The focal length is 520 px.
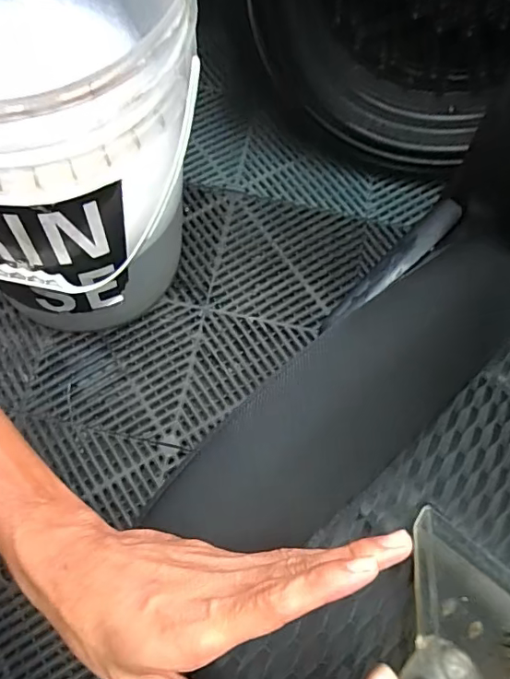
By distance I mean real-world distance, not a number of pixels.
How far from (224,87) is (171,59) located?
1.752 feet

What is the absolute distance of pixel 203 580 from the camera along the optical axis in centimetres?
24.7

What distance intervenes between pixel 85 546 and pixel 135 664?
0.066 m

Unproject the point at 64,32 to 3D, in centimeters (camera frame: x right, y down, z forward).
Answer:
(-20.8, -32.4, 57.6)

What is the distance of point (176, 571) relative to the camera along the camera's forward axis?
25.2 cm

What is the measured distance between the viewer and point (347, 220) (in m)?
0.813

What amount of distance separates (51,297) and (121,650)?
1.451 ft

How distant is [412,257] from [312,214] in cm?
34.1

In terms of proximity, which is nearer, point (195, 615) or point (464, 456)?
point (195, 615)

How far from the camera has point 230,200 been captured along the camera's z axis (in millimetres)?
802

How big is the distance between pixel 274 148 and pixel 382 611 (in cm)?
70.3

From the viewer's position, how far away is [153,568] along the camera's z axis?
0.834 feet

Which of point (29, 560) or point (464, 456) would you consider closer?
point (29, 560)

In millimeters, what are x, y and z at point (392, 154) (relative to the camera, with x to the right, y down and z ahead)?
(189, -257, 798)

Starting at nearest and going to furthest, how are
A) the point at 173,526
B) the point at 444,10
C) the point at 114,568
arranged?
the point at 114,568 < the point at 173,526 < the point at 444,10

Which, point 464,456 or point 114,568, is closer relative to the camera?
point 114,568

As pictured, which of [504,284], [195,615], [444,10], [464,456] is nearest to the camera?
[195,615]

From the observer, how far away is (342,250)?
786 millimetres

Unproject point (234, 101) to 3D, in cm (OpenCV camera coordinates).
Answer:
(-4.0, -38.4, 90.2)

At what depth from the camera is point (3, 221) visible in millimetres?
456

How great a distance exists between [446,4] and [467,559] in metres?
0.632

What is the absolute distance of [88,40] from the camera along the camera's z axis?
58.1 centimetres

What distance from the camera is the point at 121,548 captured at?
267 millimetres
